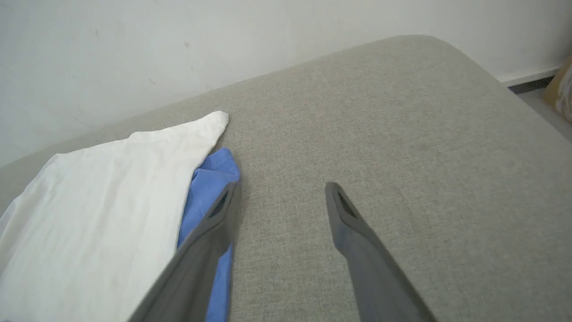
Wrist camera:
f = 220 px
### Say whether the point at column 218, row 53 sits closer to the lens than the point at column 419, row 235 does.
Nope

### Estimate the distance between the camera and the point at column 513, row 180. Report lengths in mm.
171 millimetres

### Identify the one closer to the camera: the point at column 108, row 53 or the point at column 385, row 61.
The point at column 385, row 61

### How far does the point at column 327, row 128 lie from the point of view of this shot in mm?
253 millimetres

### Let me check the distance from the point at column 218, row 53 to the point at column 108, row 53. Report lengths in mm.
232 millimetres

